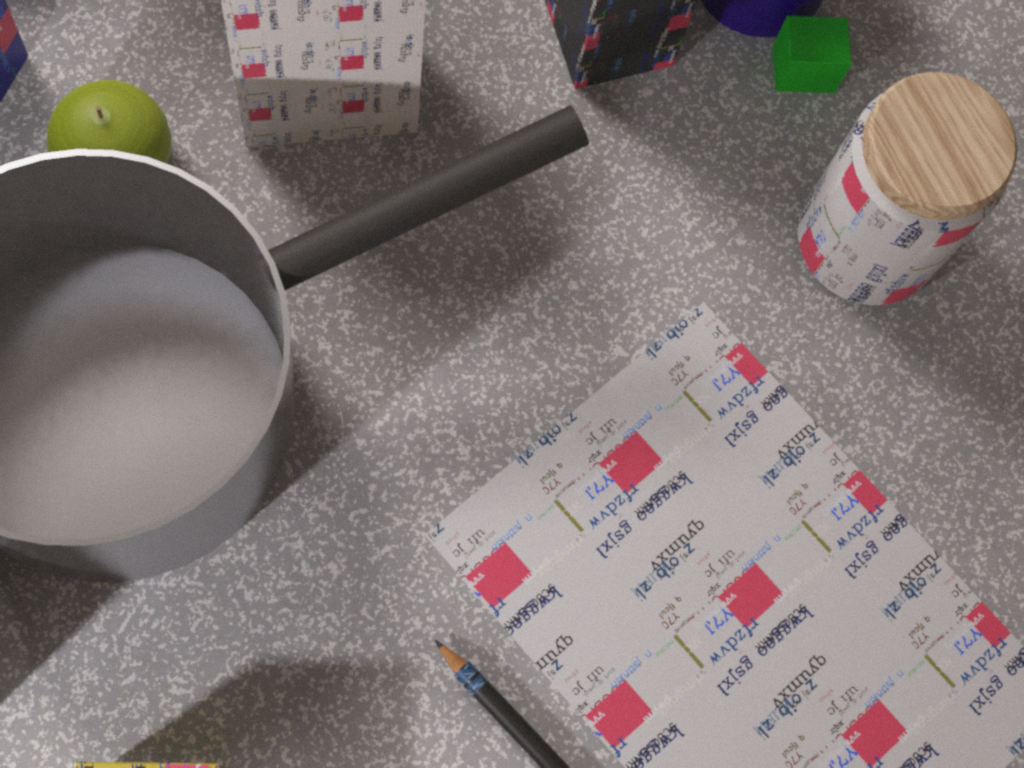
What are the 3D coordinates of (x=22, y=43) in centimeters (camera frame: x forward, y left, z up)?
(94.0, 27.9, 19.4)

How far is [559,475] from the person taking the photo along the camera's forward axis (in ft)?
2.98

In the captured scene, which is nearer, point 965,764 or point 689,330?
point 965,764

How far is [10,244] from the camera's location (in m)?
0.88

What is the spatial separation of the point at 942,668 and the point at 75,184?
527 mm

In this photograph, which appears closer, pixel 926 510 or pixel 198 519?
pixel 198 519

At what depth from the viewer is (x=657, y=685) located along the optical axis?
880mm

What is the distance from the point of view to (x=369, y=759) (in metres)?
0.86

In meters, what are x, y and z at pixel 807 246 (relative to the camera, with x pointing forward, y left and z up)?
(0.941, -0.169, 0.078)

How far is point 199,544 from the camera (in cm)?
84.9

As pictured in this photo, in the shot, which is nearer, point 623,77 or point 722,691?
point 722,691

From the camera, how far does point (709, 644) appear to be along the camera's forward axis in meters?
0.89

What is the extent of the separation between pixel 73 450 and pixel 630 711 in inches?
12.96

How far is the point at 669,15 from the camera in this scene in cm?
92.1

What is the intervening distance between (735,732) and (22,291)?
45.6cm

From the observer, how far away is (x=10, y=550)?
82.1cm

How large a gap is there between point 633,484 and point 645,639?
0.281ft

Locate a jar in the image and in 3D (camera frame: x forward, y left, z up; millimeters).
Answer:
(907, 187), at (824, -198, 98)
